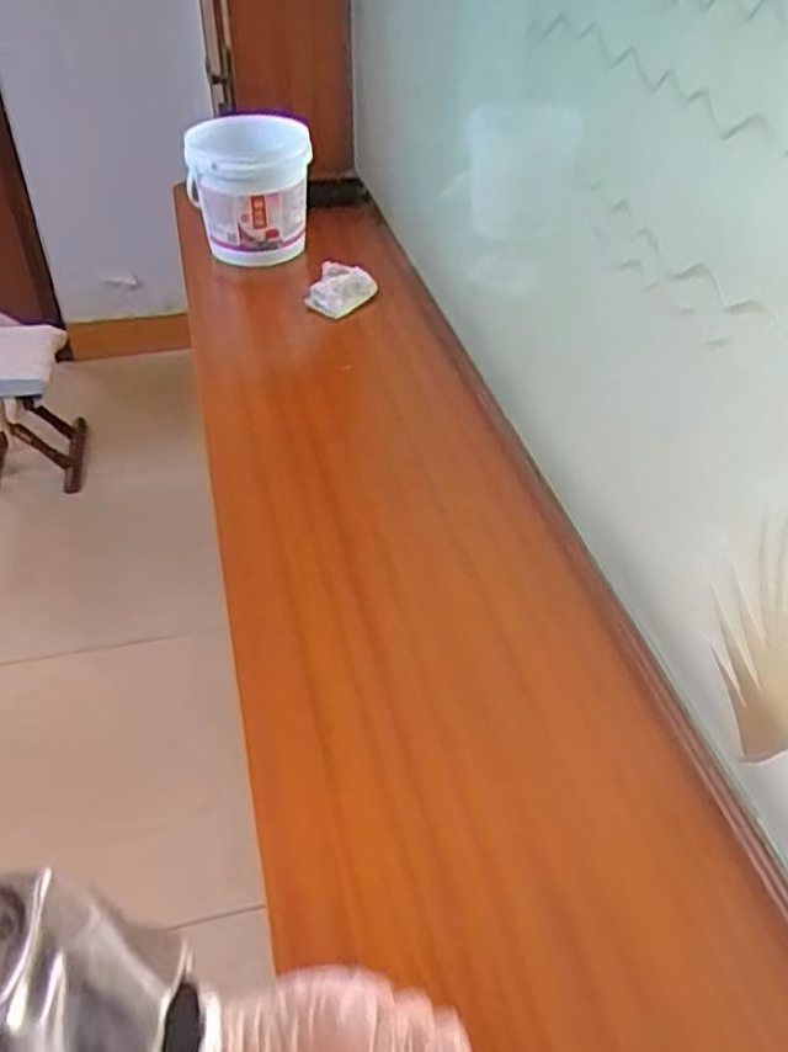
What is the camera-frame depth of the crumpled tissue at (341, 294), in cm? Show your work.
Edges: (359, 266), (329, 319)
Physical size across the view ≈ 8.1 cm
Size in the image = √((359 − 329)² + (319 − 266)²) = 61 px
Focal length ≈ 840 px
Distance from the camera = focal length × physical size ÷ size in the image = 840 × 8.1 ÷ 61 = 111.5 cm
